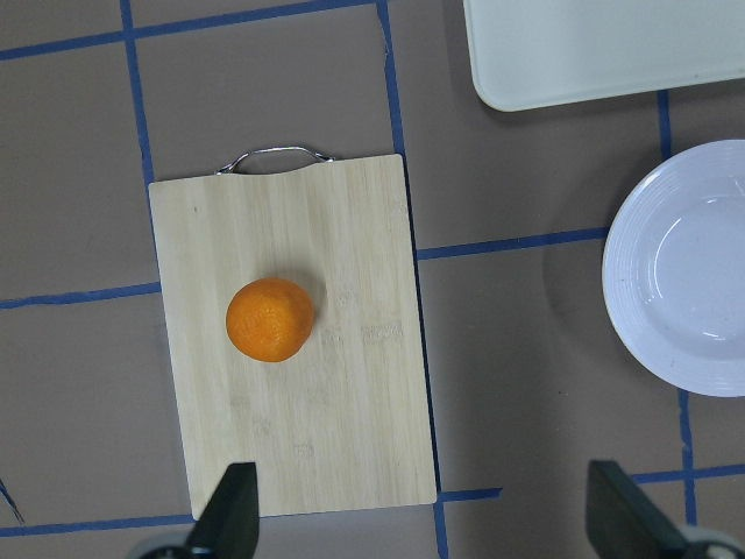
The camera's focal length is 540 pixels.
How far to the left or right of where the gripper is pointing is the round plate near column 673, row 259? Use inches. Maybe 10.0 inches right.
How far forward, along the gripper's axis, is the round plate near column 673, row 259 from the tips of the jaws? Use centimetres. 33.8 centimetres ahead.
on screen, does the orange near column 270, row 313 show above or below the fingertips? In the photo, the orange near column 270, row 313 is above the fingertips.
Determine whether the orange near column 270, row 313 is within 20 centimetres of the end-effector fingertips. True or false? false
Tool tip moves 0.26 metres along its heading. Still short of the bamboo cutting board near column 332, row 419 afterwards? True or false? true
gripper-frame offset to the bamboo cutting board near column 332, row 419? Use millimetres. You'd move 57 millimetres left, 116 millimetres down and 350 millimetres forward.
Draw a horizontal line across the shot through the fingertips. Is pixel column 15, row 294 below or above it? Pixel column 15, row 294 appears above the fingertips in the shot.
